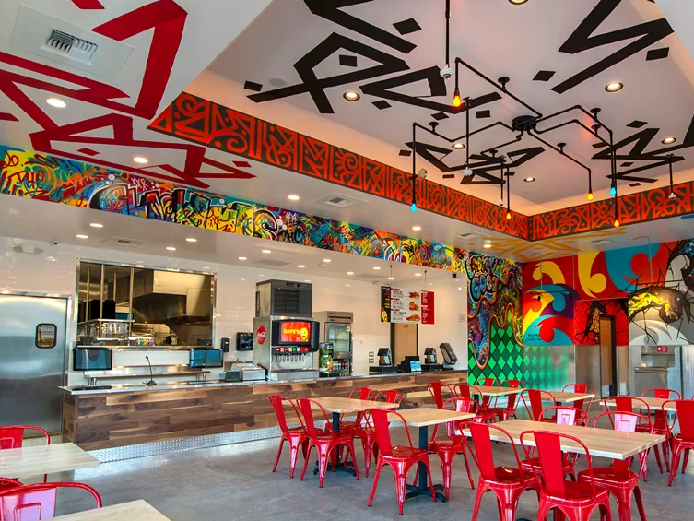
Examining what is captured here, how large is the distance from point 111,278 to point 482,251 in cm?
668

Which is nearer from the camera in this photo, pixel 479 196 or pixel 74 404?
pixel 74 404

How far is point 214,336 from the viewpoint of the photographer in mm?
9996

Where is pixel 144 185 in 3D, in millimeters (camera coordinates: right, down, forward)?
(-2319, -874, 7139)

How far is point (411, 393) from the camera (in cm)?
989

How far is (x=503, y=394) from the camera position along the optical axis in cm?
773

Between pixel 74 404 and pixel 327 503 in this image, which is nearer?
pixel 327 503

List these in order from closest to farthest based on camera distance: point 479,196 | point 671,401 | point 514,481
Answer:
point 514,481 → point 671,401 → point 479,196

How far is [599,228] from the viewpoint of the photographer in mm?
9089

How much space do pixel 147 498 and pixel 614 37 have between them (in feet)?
19.4

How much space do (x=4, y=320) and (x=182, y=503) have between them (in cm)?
499

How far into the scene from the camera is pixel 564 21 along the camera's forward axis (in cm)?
447

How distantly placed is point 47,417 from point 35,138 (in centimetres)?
484

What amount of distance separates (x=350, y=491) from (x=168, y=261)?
567 centimetres

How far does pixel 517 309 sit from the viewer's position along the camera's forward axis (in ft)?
41.4

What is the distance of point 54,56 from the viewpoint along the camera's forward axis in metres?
4.22

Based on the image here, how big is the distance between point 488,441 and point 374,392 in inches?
218

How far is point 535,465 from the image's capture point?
3.96 m

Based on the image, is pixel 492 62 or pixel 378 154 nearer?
pixel 492 62

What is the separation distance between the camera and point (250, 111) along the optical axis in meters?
6.43

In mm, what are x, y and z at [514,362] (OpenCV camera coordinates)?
(3858, 2353, 12421)

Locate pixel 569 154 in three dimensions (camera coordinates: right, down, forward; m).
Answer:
(3.08, -1.47, 7.40)

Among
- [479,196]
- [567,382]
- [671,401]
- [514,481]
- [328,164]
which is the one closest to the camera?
[514,481]
